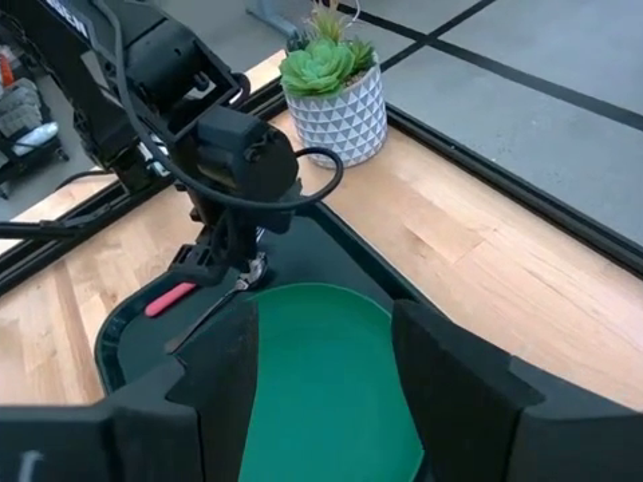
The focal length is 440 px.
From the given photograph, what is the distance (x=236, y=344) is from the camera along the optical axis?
3.07 inches

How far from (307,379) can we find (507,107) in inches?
68.82

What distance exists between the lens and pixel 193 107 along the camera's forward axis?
335 millimetres

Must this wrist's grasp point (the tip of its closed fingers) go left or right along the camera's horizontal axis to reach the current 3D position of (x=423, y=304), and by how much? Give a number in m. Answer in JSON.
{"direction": "right", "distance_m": 0.104}

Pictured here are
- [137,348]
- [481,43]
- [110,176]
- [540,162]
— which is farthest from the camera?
[481,43]

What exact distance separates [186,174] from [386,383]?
0.886ft

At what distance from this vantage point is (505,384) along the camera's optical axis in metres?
0.067

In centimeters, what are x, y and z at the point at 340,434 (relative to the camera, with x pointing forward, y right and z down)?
(40.8, 1.7, 18.2)

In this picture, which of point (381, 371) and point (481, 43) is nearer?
point (381, 371)

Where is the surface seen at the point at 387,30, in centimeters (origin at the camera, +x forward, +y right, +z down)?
(243.2, 36.0, -116.4)

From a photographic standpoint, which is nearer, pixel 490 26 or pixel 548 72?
pixel 548 72

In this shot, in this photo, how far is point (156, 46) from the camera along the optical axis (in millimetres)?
315

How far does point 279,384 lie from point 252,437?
2.24 inches

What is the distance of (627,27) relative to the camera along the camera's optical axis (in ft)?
6.482

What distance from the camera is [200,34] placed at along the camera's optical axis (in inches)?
114.38

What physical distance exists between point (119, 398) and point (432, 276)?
0.459 meters

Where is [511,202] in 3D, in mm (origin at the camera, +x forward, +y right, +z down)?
(527, 220, -44)

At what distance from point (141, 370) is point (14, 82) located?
2914 mm

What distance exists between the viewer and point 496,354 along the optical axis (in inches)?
3.07

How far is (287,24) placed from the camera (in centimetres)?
257.3

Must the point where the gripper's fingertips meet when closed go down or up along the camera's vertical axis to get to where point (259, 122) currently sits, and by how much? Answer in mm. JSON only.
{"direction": "up", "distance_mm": 108}

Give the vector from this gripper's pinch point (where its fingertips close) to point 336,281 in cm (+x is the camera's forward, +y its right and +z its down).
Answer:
(40.6, 1.6, 2.9)

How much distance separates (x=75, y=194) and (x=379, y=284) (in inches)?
22.83

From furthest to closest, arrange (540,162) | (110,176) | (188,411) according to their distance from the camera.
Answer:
(540,162)
(110,176)
(188,411)

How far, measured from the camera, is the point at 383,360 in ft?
1.439

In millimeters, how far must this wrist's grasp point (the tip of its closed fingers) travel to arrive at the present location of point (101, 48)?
305
